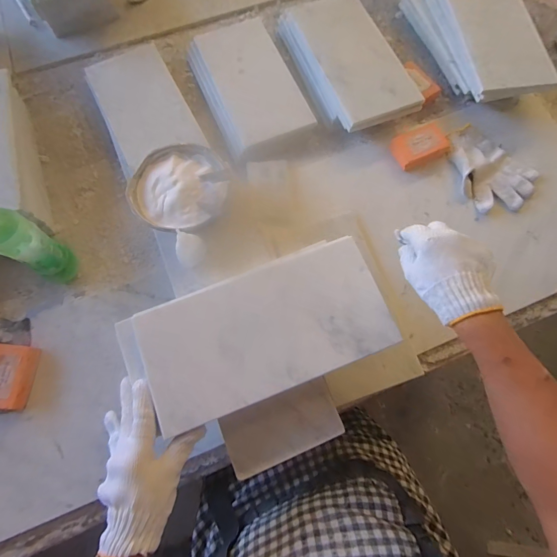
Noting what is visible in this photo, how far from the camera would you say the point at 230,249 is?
526 millimetres

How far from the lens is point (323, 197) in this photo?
0.63 meters

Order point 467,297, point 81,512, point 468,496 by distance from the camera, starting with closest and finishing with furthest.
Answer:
point 467,297 < point 81,512 < point 468,496

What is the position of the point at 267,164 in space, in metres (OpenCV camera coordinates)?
(-0.022, -0.218, 0.651)

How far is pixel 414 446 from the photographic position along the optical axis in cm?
136.1

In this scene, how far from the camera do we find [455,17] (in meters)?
0.69

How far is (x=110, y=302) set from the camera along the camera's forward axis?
59.0cm

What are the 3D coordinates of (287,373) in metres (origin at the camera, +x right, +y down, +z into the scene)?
(0.010, 0.113, 0.403)

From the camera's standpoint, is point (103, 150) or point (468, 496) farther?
point (468, 496)

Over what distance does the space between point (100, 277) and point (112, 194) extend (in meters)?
0.17

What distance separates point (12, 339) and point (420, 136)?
80.7 centimetres

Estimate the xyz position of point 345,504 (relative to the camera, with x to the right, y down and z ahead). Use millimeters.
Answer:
(89, 303, 458)

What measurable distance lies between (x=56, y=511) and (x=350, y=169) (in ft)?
2.41

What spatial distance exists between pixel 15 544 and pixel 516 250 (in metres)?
0.92

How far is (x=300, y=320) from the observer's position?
41.7 cm

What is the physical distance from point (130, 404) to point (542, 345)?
166.2 cm

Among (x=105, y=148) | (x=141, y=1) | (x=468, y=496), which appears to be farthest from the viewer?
(x=468, y=496)

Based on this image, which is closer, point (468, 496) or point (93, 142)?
point (93, 142)

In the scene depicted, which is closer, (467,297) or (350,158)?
(467,297)

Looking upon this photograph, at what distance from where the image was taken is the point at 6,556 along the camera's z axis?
48.6 cm

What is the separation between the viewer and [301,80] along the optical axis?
728mm

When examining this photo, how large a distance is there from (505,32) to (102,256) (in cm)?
86.9

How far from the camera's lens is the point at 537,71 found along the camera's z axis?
0.63m
